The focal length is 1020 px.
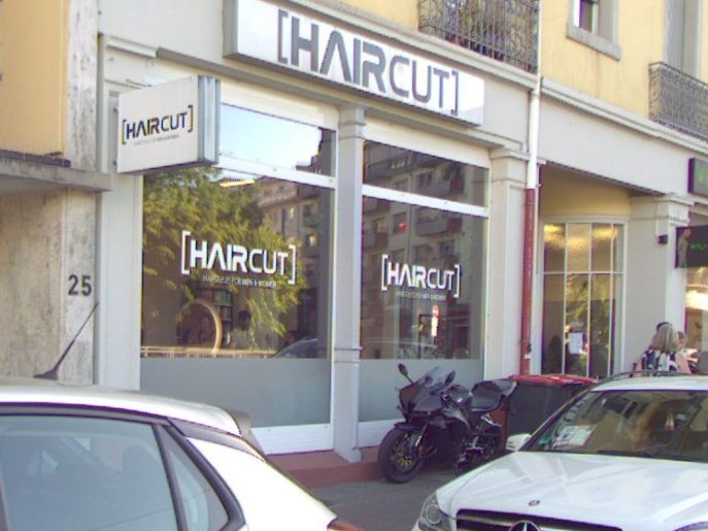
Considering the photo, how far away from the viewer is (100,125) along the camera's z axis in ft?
25.8

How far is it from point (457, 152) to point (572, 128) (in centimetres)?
242

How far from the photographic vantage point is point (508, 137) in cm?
1276

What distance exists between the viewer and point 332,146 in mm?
10619

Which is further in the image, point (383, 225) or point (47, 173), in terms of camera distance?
point (383, 225)

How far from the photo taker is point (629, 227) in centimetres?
1703

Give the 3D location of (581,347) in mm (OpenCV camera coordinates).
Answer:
(3708, 1388, 18639)

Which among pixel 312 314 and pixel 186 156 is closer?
pixel 186 156

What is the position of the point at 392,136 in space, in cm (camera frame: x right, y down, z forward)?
(33, -129, 1120)

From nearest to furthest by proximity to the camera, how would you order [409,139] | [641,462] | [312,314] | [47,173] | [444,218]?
1. [641,462]
2. [47,173]
3. [312,314]
4. [409,139]
5. [444,218]

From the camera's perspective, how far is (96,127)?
7708 mm

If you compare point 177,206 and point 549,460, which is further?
point 177,206

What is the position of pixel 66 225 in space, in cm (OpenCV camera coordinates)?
(-214, -31, 746)

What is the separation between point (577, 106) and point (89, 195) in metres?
8.13

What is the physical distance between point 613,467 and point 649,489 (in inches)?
15.8

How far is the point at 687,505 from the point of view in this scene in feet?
17.3

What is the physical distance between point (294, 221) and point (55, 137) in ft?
11.1

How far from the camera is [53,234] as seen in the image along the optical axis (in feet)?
24.7

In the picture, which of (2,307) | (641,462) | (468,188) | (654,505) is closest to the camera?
(654,505)

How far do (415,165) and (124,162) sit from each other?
7.09m

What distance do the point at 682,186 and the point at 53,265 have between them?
11513mm

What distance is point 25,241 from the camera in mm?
7721

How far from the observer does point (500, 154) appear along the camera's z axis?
42.5 ft
